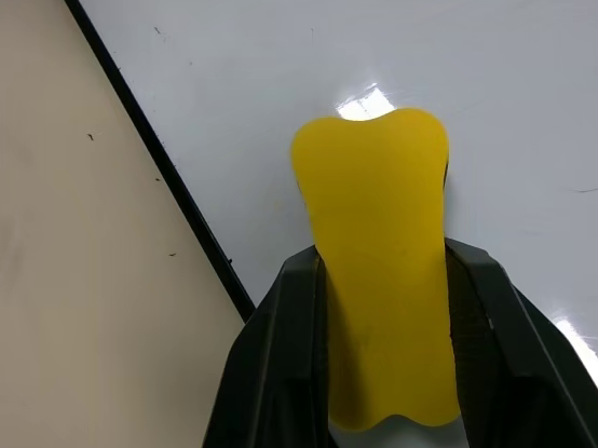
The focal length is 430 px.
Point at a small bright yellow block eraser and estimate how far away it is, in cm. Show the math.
Position in the image: (370, 175)
Edge pixels: (367, 121), (387, 416)
Size in pixels = sqrt((387 - 367)**2 + (416 - 121)**2) = 296 px
Physical size ~ 6.4 cm
Distance = focal length * physical size / size in pixels = 430 * 6.4 / 296 = 9.3 cm
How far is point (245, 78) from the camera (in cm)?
13.6
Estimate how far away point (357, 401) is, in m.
0.090
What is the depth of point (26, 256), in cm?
11.3
